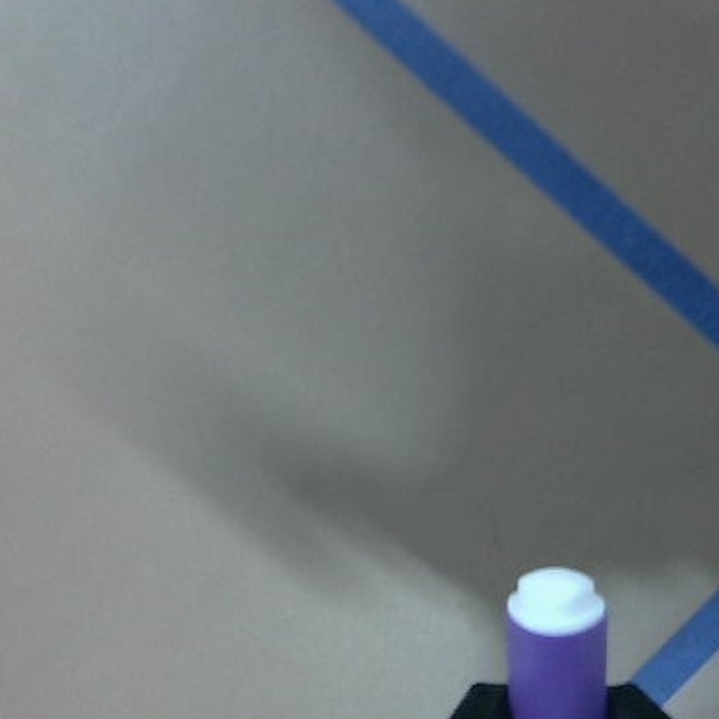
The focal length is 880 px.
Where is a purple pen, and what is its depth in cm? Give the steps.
Position in the image: (557, 609)
Edge pixels: (513, 717), (603, 717)
Size in the image = 603 - 513 = 90 px
Actual size ~ 1.5 cm
Depth = focal length * actual size / size in the image = 880 * 1.5 / 90 = 14.7 cm
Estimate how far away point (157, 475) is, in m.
0.210
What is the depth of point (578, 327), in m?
0.198
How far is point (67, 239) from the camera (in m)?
0.206
